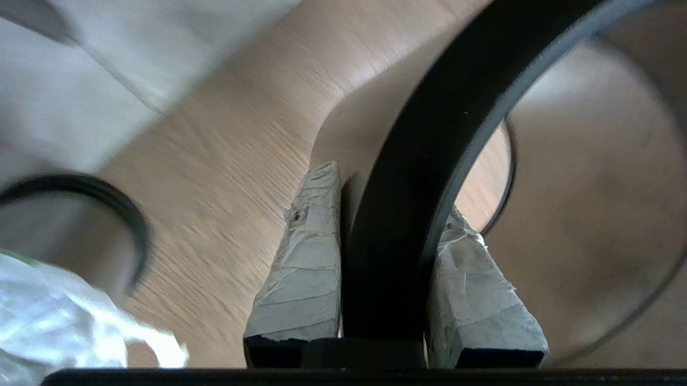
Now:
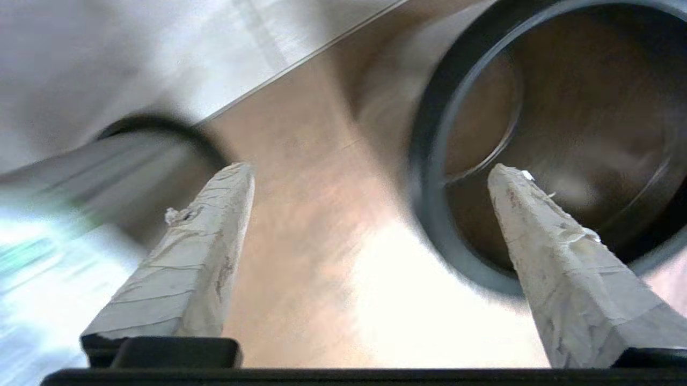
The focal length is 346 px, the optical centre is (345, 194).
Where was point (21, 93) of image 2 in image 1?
out of view
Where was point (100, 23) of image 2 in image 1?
out of view
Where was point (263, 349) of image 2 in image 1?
[204, 353]
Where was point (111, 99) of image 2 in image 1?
out of view
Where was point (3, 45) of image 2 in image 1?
out of view
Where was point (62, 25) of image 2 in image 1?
out of view
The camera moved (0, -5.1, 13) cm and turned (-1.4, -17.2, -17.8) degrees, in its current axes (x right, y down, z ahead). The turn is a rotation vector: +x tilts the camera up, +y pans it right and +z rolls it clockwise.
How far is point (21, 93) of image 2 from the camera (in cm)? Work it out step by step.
In image 1: out of view, so can't triangulate
Depth ≈ 46.1 cm
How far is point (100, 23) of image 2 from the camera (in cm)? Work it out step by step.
In image 1: out of view, so can't triangulate
Depth ≈ 44.2 cm
